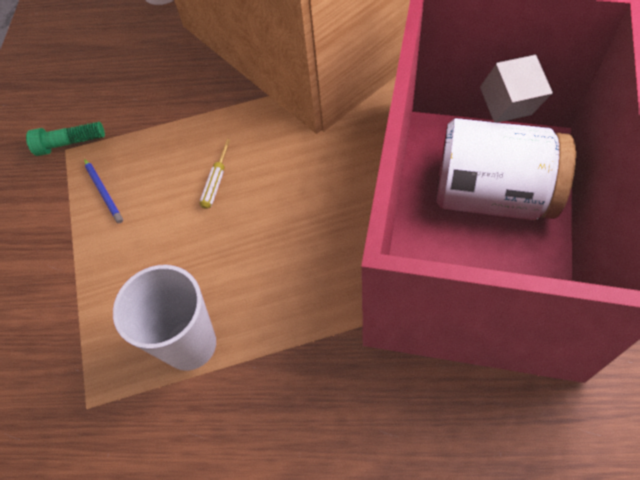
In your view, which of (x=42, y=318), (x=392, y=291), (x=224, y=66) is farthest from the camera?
(x=224, y=66)

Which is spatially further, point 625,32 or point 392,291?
point 625,32

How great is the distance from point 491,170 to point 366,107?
8.20 inches

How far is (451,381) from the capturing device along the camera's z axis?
1.708ft

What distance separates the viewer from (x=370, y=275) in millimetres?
404

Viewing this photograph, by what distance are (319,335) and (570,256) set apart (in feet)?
0.854

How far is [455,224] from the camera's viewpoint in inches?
23.41

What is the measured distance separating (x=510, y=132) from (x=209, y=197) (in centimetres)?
31.5

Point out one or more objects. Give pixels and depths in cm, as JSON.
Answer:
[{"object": "pen", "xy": [103, 192], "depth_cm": 64.0}, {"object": "cup", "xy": [164, 316], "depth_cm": 53.8}]

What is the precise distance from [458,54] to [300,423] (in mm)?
393

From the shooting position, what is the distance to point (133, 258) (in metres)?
0.606

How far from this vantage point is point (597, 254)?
19.36 inches

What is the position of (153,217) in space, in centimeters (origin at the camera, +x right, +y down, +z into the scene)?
(-18.2, -2.5, 62.9)

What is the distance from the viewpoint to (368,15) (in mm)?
586

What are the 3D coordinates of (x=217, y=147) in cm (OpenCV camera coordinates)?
(-12.0, -10.8, 67.0)

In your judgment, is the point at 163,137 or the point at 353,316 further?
the point at 163,137

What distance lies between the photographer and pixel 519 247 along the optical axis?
577 mm

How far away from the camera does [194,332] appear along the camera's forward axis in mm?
469
